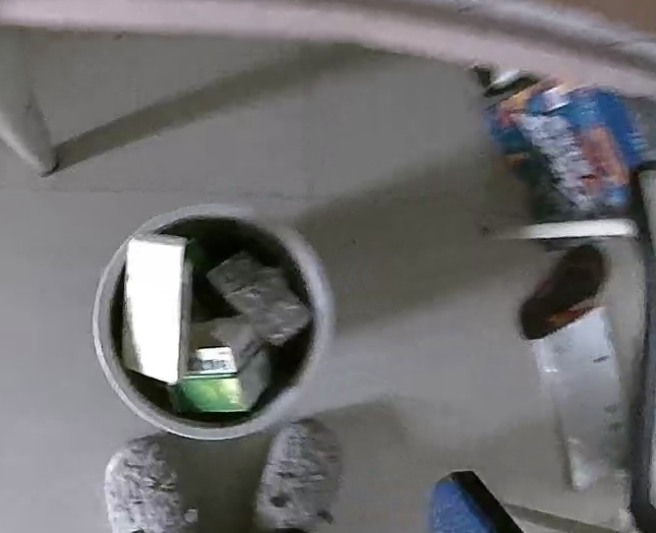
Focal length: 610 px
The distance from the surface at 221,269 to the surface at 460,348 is 510 mm.
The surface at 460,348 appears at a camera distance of 1010 mm.
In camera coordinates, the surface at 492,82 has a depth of 1022 mm.
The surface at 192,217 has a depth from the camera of 632 mm.
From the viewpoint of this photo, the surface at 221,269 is 661 mm away.
